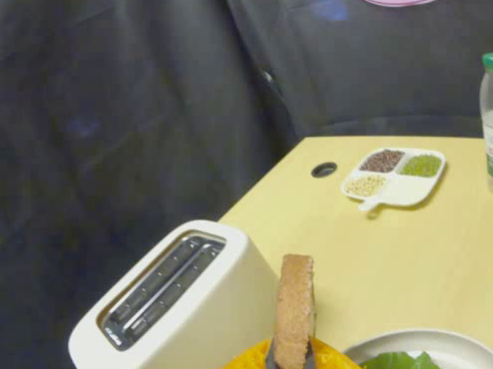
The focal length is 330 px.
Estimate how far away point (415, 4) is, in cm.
48.9
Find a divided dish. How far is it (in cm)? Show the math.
Pixel: (396, 180)
Opposite edges: (342, 183), (443, 172)
Span in the image = sqrt((443 - 342)**2 + (183 - 172)**2) = 102 px
True span ~ 17.2 cm
Depth = focal length * true span / span in the image = 330 * 17.2 / 102 = 55.6 cm
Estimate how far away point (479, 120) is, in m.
0.611
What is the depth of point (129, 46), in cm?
65.9
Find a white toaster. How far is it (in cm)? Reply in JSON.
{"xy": [172, 318], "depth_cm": 23.0}
